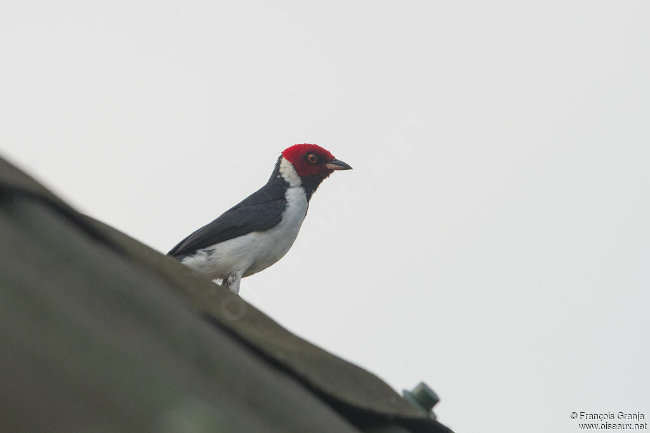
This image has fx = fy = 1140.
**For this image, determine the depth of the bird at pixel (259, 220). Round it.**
72cm

